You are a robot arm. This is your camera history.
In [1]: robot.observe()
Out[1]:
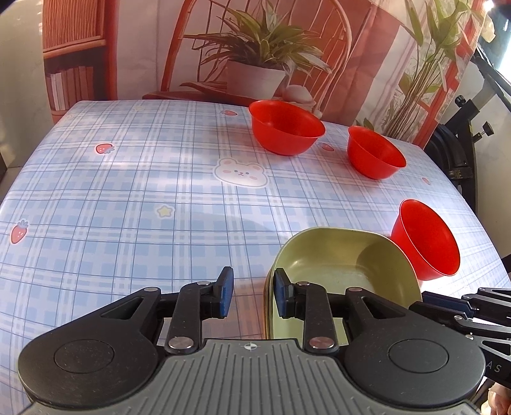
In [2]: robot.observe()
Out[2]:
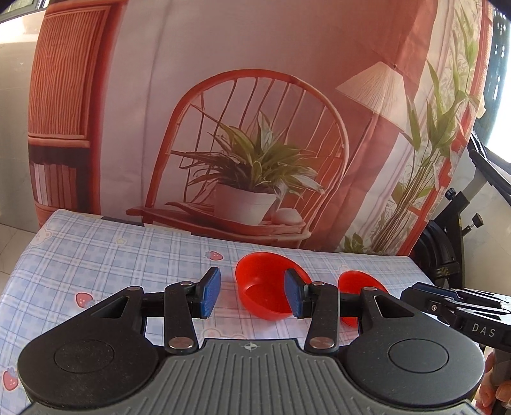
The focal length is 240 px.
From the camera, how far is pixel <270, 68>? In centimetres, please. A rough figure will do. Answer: Roughly 38 centimetres.
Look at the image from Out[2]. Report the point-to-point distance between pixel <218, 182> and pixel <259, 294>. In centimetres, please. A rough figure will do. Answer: Roughly 25 centimetres.
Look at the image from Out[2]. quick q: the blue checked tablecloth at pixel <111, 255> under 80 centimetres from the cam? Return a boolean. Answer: True
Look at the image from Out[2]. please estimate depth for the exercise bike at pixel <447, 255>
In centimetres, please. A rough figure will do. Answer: Roughly 70 centimetres.
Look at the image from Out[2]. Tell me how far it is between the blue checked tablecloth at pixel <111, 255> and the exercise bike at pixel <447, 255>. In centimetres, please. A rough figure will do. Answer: Roughly 108 centimetres.
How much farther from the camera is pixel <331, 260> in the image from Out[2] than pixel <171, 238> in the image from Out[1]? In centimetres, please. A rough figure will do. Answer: 29 centimetres.
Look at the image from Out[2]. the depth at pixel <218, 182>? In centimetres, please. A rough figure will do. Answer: Roughly 49 centimetres.
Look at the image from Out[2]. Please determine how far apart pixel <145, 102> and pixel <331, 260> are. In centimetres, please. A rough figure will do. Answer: Roughly 50 centimetres.
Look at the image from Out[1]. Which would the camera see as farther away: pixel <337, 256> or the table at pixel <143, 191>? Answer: The table at pixel <143, 191>.
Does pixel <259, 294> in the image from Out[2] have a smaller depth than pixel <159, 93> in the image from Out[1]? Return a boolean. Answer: True
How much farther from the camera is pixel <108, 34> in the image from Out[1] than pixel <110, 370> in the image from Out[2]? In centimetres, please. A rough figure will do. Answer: 28 centimetres.
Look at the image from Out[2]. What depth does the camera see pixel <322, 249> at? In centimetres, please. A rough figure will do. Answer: Roughly 69 centimetres.
